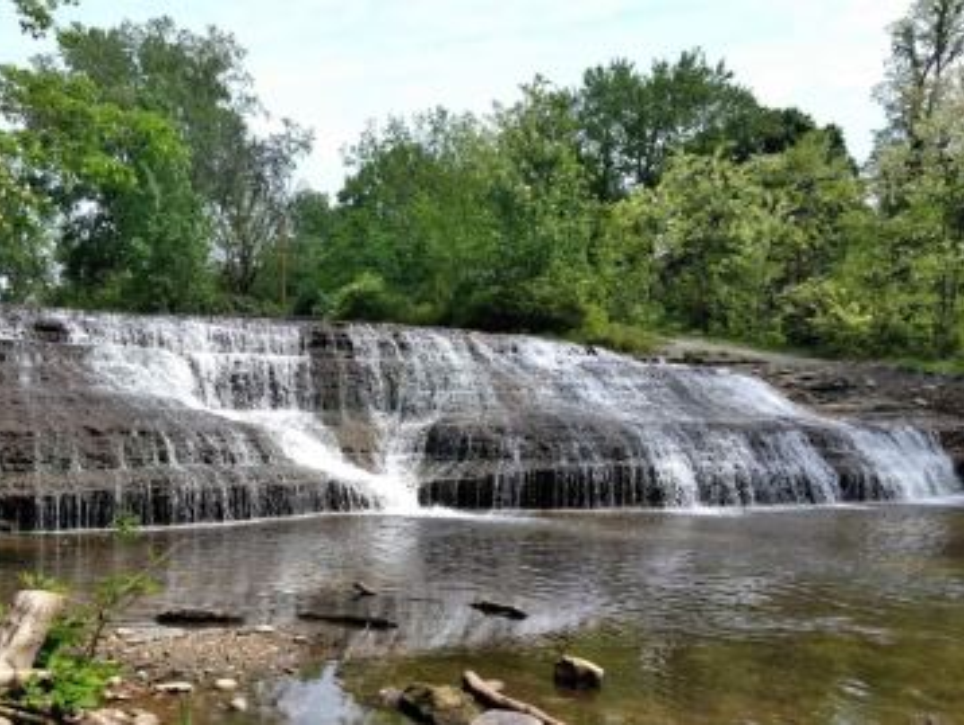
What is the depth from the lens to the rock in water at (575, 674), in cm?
662.9
